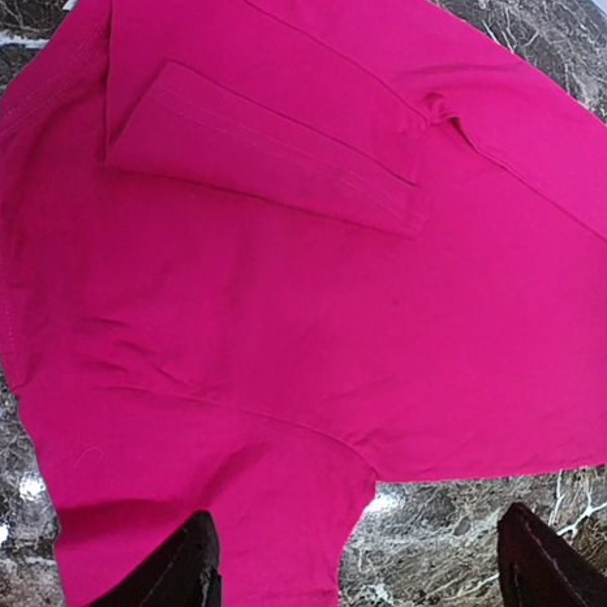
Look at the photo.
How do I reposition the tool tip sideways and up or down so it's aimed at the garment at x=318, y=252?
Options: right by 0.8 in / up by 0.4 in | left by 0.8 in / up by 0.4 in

left by 0.8 in / up by 0.4 in

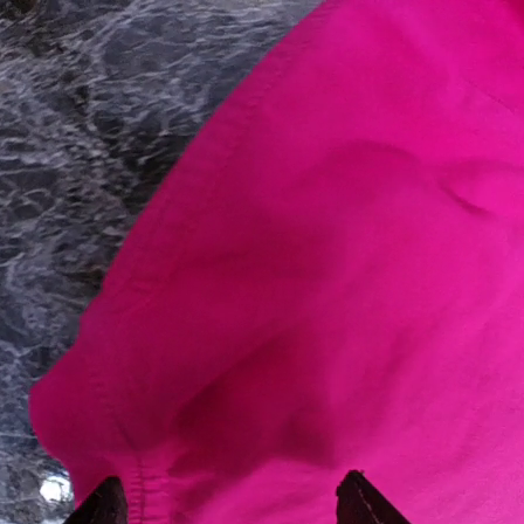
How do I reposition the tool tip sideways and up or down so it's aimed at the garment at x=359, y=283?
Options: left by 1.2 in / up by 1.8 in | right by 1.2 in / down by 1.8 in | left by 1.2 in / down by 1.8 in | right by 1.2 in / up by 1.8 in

right by 1.2 in / up by 1.8 in

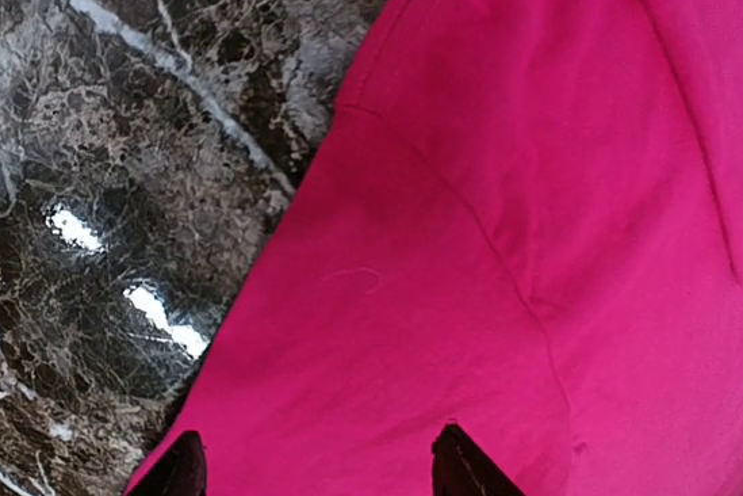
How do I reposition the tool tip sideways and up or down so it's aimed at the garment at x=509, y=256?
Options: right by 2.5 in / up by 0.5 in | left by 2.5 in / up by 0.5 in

right by 2.5 in / up by 0.5 in

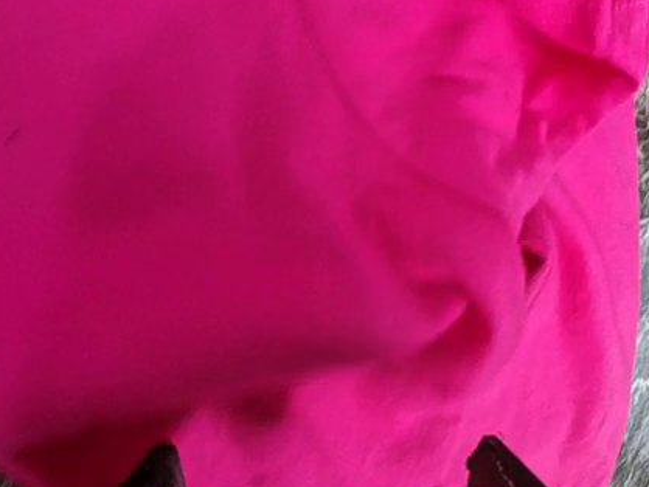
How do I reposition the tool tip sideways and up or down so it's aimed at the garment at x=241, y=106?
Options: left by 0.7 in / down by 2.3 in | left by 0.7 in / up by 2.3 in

left by 0.7 in / up by 2.3 in

